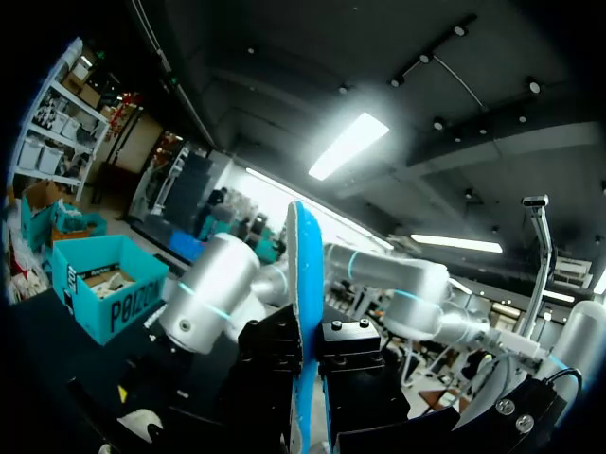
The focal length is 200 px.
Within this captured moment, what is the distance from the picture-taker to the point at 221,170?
14.470ft

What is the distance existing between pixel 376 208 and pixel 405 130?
2757mm

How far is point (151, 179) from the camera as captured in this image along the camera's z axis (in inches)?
125.12

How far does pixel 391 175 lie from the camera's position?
2.73m

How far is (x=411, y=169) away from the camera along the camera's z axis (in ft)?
7.72

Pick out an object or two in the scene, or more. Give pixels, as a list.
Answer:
- shoebox (109,285)
- insole (305,313)

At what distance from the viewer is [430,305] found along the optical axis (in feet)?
1.19

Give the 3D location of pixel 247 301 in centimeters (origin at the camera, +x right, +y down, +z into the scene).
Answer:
(-11.4, 13.2, 35.4)

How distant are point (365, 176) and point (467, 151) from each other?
1925 mm

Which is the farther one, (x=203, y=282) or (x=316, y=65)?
(x=316, y=65)

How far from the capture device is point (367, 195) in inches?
165.06

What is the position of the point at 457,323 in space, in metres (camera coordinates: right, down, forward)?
(0.420, 0.255, 0.400)

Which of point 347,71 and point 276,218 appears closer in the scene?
point 347,71

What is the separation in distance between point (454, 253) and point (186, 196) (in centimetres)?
541.7

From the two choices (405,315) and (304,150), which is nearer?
(405,315)

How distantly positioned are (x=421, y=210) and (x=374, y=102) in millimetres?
2392

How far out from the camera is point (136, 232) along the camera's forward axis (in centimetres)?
118.7

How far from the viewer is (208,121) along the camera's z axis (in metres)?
3.30
